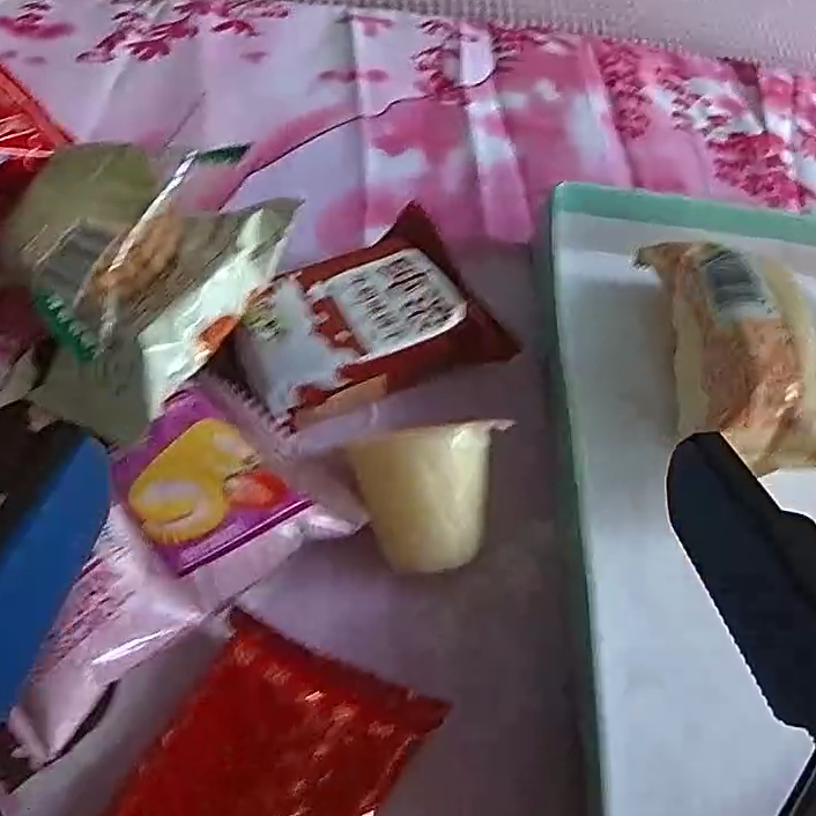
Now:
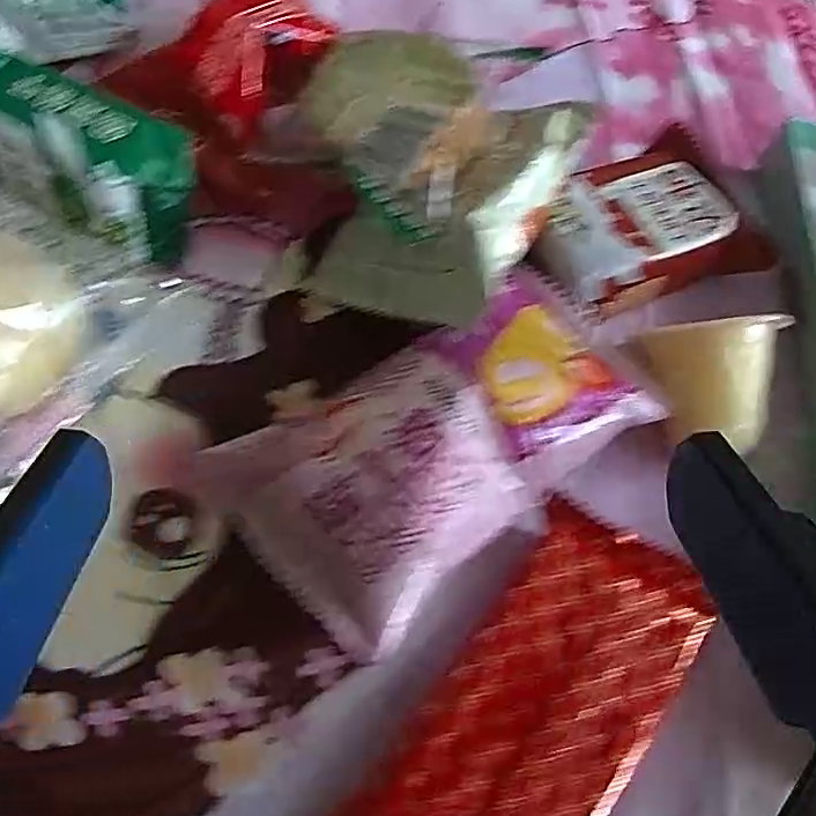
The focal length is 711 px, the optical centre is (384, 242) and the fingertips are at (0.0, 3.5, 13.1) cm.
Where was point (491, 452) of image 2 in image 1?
[144, 569]
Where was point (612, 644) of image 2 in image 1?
[298, 756]
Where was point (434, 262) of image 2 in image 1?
[110, 380]
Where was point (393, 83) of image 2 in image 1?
[85, 203]
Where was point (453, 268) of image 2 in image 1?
[124, 387]
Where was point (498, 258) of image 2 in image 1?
[169, 374]
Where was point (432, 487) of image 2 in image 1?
[86, 599]
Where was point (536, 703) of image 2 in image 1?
[217, 808]
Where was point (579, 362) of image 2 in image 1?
[241, 480]
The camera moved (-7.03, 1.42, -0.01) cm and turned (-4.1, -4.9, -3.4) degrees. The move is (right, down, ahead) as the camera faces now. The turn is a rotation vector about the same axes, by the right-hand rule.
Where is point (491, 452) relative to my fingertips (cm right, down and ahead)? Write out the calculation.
Match in image 1: (144, 569)
Lens distortion: too large to triangulate
Depth ≈ 15.3 cm
Right of the camera ≈ 2.4 cm
Down from the camera ≈ 4.7 cm
From the fingertips = (right, down, depth) - fingertips = (2.4, 4.7, 15.3) - (0.0, 3.5, 13.1) = (2.4, 1.2, 2.2) cm
Between the fingers? no
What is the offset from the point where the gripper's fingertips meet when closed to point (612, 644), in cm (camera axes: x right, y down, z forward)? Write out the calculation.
Match in image 1: (298, 756)
Lens distortion: too large to triangulate
Depth ≈ 14.4 cm
Right of the camera ≈ 5.4 cm
Down from the camera ≈ 9.6 cm
From the fingertips = (right, down, depth) - fingertips = (5.4, 9.6, 14.4) - (0.0, 3.5, 13.1) = (5.4, 6.1, 1.3) cm
Between the fingers? no
